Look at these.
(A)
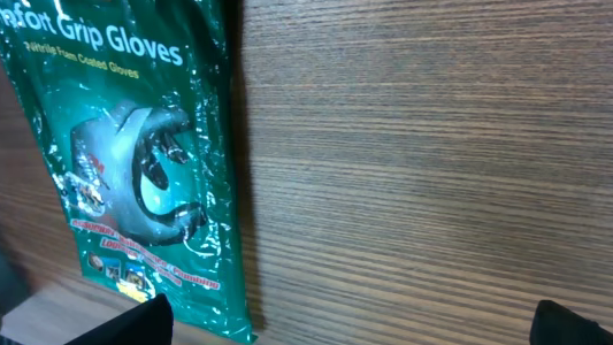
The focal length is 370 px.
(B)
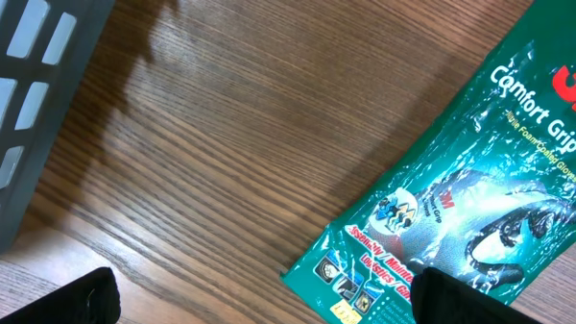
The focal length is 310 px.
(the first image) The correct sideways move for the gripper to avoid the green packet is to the right.
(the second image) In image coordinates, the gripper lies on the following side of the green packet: left.
